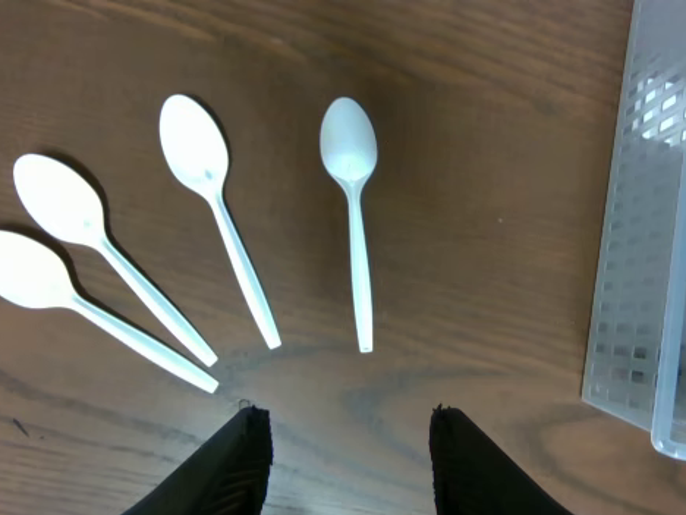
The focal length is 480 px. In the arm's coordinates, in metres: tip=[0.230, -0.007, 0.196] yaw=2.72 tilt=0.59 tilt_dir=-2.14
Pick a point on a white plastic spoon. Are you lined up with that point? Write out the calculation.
White plastic spoon: pixel (59, 198)
Spot straight below the gripper: (311, 358)
Offset right in the image: about -0.158 m
Offset up in the image: about 0.097 m
Image right, in the arm's axes = (cos(yaw), sin(yaw)) = (cos(2.72), sin(2.72)) = (-0.912, 0.409)
Image up, in the arm's axes = (-sin(yaw), cos(yaw)) = (-0.409, -0.912)
Move = offset right * image right + offset up * image up = -0.158 * (-0.912, 0.409) + 0.097 * (-0.409, -0.912) = (0.104, -0.153) m
Target = tip + move = (0.230, -0.007) + (0.104, -0.153) = (0.334, -0.160) m
Length of the move = sqrt(0.104^2 + (-0.153)^2) = 0.185 m
Lined up (within 0.02 m)? 0.185 >= 0.02, so no
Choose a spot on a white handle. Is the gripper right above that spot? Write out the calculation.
White handle: pixel (154, 351)
Spot straight below the gripper: (311, 358)
Offset right in the image: about -0.097 m
Offset up in the image: about 0.004 m
Image right, in the arm's axes = (cos(yaw), sin(yaw)) = (cos(2.72), sin(2.72)) = (-0.912, 0.409)
Image up, in the arm's axes = (-sin(yaw), cos(yaw)) = (-0.409, -0.912)
Move = offset right * image right + offset up * image up = -0.097 * (-0.912, 0.409) + 0.004 * (-0.409, -0.912) = (0.087, -0.043) m
Target = tip + move = (0.230, -0.007) + (0.087, -0.043) = (0.317, -0.050) m
Length of the move = sqrt(0.087^2 + (-0.043)^2) = 0.097 m
Lined up (within 0.02 m)? 0.097 >= 0.02, so no
